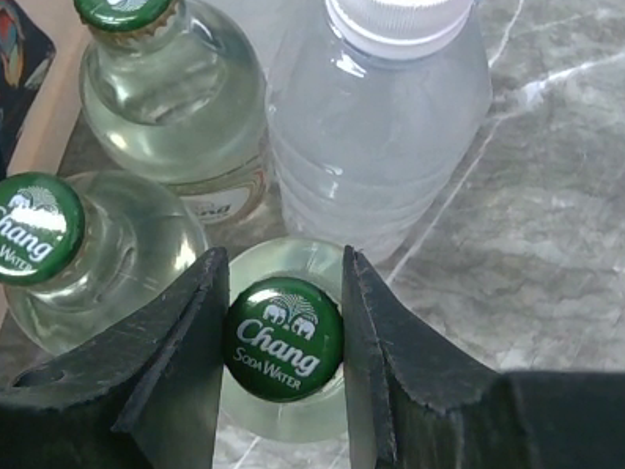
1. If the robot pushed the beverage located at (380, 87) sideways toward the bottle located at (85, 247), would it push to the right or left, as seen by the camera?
Left
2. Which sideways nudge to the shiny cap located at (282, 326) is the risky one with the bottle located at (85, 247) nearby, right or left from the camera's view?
Left
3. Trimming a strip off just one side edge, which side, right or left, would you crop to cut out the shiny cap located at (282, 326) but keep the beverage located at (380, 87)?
Left
